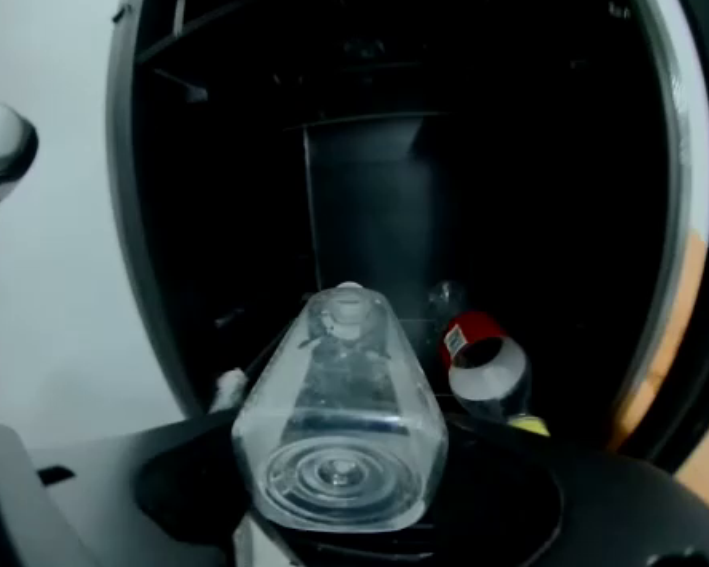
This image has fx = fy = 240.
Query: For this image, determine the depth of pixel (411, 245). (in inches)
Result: That's 16.0 in.
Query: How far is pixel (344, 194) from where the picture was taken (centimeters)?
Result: Pixel (344, 194) sits about 40.3 cm away.
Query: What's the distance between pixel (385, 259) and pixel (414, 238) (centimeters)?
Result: About 6.1 cm.
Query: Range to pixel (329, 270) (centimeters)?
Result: 44.7 cm or so.
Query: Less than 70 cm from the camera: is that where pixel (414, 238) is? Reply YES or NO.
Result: YES
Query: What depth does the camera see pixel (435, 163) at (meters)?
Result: 0.360 m or so.
